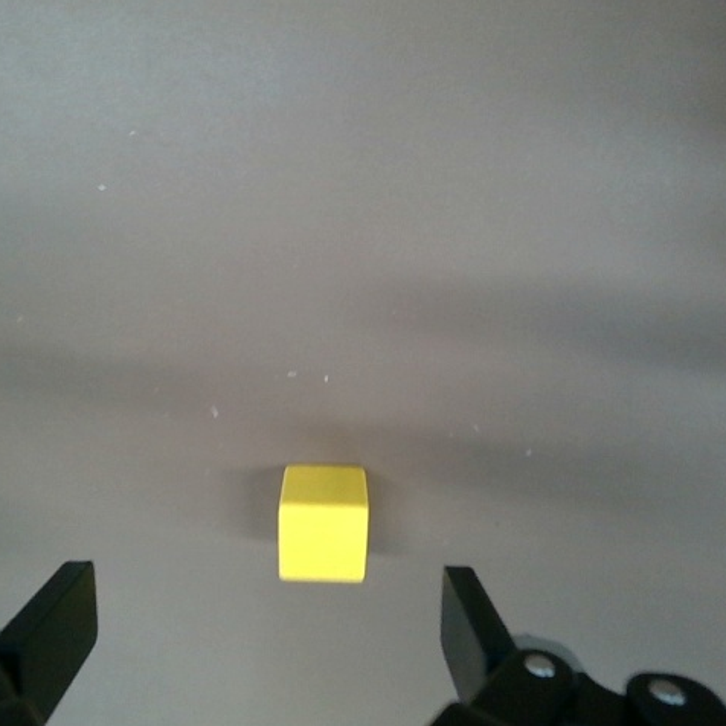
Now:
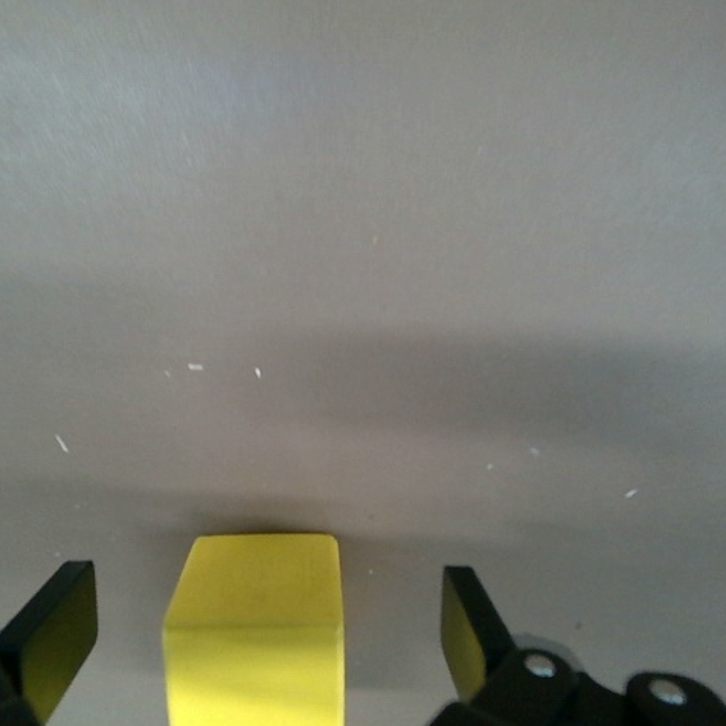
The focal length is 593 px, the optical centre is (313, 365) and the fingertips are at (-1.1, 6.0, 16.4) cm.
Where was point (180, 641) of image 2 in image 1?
[291, 515]
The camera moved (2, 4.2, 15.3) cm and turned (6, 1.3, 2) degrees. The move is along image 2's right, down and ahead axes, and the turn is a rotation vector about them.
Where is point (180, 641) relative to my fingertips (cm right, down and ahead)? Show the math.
Same point in image 1: (291, 515)
Lens distortion: small
With the camera's turn undone = (291, 515) rotated by (-6, -1.3, -2) degrees = (283, 584)
Disparity in x = 283 - 180 = 103 px
Pixels from centre = 283 - 313 = -30 px
Depth = (focal length * move right - pixels from centre * move ahead) / disparity = (593 * 2 - (-30) * 15.3) / 103 = (1186 - (-459)) / 103 = 1645 / 103 = 16.0 cm
Right of the camera = (x - centre x) * depth / focal length = (180 - 313) * 16.0 / 593 = -3.6 cm
Down from the camera = (y - centre y) * depth / focal length = (641 - 365) * 16.0 / 593 = 7.4 cm
From the fingertips = (right, down, depth) - fingertips = (-3.6, 7.4, 16.0) - (-1.1, 6.0, 16.4) = (-2.5, 1.4, -0.4) cm
Between the fingers? maybe
